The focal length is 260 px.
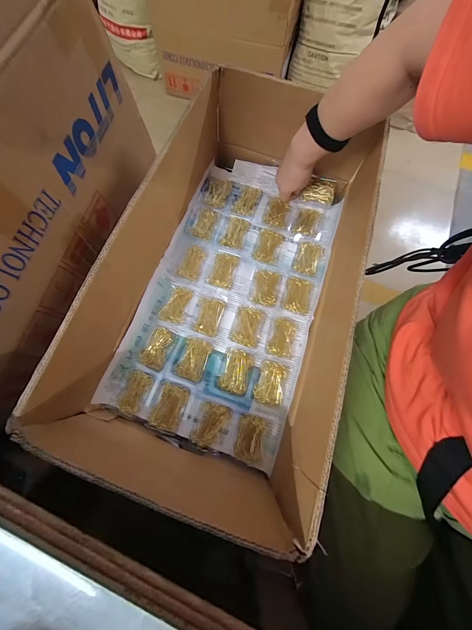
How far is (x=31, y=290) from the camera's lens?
35.4cm

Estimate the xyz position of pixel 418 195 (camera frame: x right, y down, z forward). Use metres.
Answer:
(0.838, -0.558, 1.134)

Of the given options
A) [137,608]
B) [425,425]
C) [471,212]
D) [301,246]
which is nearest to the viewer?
[137,608]

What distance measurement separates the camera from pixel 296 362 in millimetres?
498

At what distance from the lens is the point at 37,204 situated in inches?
12.86

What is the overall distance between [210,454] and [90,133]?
1.820 feet

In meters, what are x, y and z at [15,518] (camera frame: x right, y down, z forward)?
(-0.163, 0.147, 0.208)

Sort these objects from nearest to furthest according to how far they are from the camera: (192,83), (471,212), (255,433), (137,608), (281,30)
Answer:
(137,608) < (255,433) < (281,30) < (471,212) < (192,83)

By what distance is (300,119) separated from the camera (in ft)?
1.473

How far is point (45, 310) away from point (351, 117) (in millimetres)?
501

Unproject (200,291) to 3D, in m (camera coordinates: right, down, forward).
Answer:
(-0.073, -0.053, 0.524)

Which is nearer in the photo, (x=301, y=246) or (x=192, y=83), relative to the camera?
(x=301, y=246)

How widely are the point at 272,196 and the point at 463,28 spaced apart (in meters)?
0.411

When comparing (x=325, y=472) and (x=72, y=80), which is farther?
(x=72, y=80)

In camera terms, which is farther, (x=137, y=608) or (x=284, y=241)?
(x=284, y=241)

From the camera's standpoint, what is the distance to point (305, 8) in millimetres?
992

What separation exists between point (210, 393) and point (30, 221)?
37.5 centimetres

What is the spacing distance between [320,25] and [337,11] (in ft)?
0.253

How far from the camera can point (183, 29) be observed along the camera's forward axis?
1.054m

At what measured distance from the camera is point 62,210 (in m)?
0.368

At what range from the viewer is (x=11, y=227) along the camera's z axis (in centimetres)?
30.2

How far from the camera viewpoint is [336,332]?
0.474m

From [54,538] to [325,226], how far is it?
2.022 ft
